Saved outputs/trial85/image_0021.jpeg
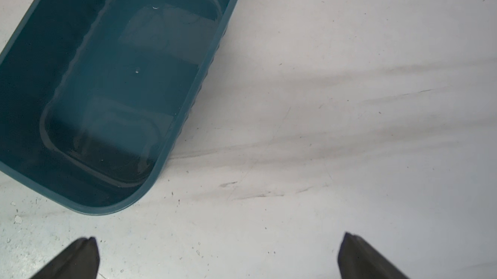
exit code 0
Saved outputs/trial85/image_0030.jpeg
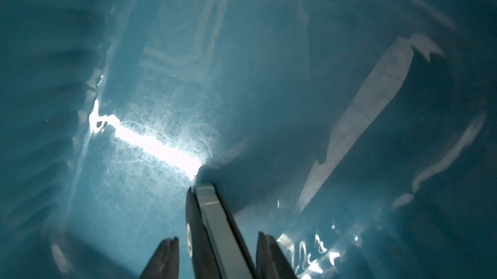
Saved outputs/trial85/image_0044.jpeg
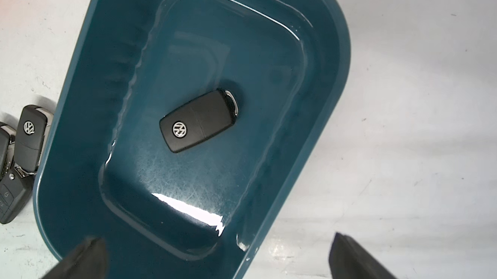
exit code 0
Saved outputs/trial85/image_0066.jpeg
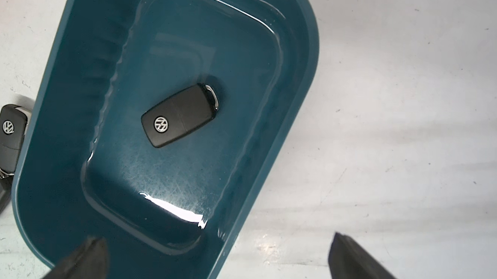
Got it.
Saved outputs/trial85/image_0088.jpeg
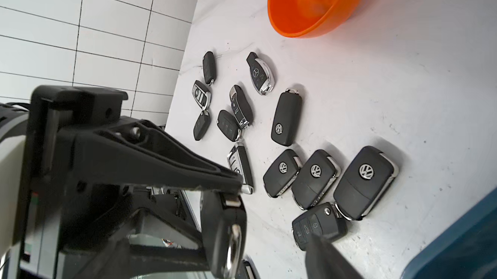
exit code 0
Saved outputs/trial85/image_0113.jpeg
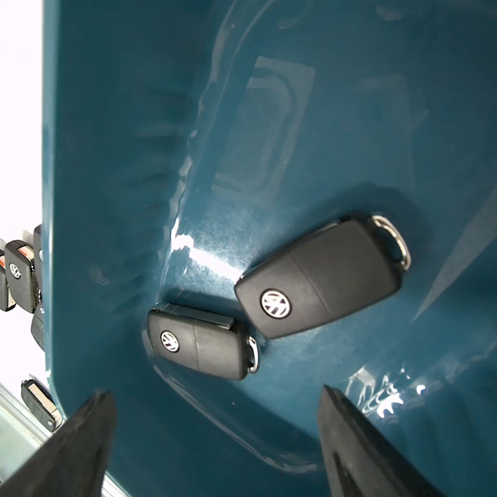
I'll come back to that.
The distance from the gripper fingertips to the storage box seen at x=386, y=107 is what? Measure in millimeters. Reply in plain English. I'd put it at 111 millimeters.
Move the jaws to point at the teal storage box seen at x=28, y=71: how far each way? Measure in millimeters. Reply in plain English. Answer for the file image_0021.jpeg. Translate 177 millimeters to the left and 11 millimeters up.
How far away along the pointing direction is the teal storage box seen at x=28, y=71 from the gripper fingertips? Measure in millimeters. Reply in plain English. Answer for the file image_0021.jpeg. Close to 162 millimeters.
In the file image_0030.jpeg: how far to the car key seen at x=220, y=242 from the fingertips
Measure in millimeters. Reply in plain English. Looks like 10 millimeters.
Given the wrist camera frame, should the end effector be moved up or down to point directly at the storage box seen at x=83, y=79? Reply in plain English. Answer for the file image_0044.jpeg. Up, as the camera sees it.
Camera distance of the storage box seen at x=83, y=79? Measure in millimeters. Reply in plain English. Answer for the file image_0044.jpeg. Maybe 190 millimeters.
